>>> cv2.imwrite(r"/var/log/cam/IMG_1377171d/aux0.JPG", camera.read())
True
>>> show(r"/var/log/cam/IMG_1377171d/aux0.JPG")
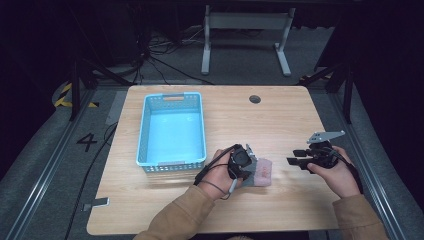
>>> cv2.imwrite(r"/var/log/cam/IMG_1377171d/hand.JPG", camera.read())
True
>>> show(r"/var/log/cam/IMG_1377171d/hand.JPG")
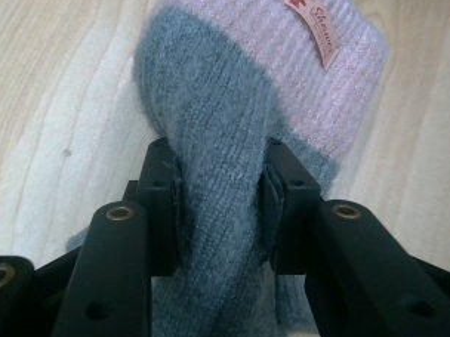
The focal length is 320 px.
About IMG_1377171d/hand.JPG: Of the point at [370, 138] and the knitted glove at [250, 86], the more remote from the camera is the point at [370, 138].
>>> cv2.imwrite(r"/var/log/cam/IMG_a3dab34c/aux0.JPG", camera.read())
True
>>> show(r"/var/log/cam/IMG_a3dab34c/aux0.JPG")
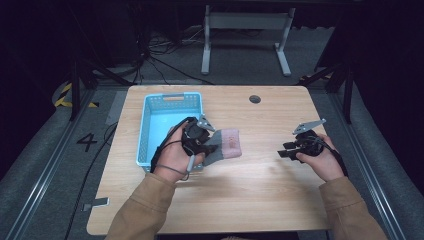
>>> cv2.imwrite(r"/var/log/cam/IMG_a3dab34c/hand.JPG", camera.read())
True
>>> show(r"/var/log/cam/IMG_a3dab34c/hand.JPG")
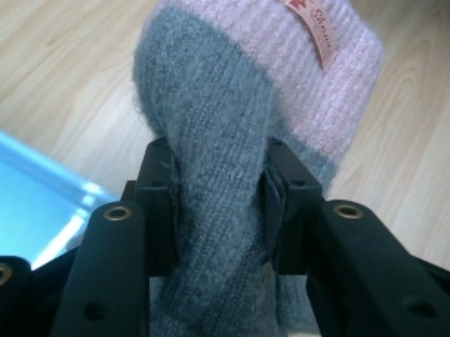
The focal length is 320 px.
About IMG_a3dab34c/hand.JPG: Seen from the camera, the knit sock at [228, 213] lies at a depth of 0.088 m.
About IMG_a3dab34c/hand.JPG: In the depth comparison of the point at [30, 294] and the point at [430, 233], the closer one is the point at [30, 294].
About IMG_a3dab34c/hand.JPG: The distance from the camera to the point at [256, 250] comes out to 0.091 m.
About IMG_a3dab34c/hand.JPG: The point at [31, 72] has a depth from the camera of 0.278 m.
